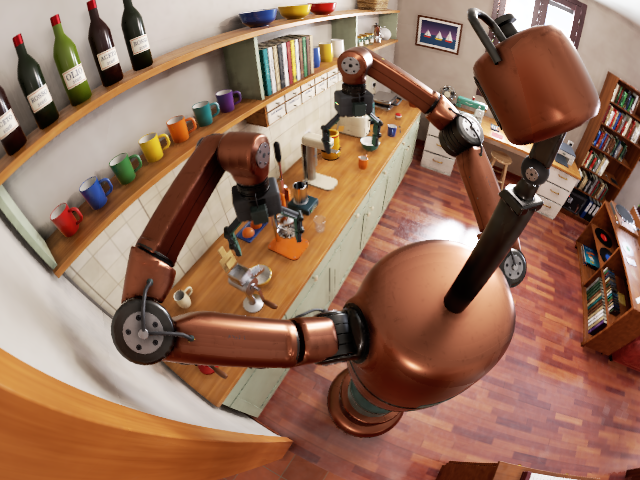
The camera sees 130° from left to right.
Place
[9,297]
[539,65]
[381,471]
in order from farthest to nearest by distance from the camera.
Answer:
[381,471]
[9,297]
[539,65]

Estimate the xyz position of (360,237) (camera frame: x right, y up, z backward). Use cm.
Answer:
(32.6, 2.0, -225.7)

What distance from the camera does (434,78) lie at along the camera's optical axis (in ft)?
9.973

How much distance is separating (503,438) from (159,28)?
3.064 metres

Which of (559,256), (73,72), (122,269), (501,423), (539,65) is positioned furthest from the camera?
(559,256)

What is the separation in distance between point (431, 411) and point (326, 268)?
4.220ft

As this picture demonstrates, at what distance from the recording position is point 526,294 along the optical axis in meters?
2.178

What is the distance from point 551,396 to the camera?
152.5 cm

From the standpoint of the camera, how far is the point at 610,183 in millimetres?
2162

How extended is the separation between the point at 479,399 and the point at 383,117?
8.561 feet

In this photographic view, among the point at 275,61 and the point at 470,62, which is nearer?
the point at 275,61

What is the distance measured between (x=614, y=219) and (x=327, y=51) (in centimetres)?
316.1

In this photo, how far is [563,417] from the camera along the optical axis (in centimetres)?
137.6

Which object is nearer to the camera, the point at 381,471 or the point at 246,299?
the point at 246,299

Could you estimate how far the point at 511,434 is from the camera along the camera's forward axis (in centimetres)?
141.1

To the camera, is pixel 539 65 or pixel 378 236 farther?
pixel 378 236

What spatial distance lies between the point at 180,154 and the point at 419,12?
11.077ft

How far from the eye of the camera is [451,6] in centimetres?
223.6

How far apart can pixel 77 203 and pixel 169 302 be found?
0.721 metres

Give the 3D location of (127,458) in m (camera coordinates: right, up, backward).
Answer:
(-0.252, -0.286, -0.228)

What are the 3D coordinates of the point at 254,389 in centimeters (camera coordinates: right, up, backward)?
(-35.9, -82.0, -137.2)

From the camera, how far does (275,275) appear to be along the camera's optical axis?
1.399 m

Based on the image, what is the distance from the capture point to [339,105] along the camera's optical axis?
67.6 centimetres
